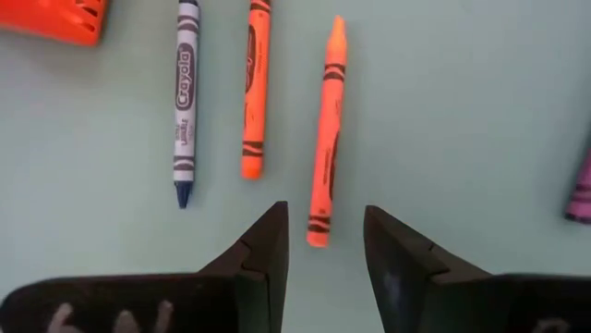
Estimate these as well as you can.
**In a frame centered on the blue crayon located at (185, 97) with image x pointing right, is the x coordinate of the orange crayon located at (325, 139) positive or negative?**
Positive.

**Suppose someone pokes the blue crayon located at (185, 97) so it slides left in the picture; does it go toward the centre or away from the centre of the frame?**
Away from the centre.

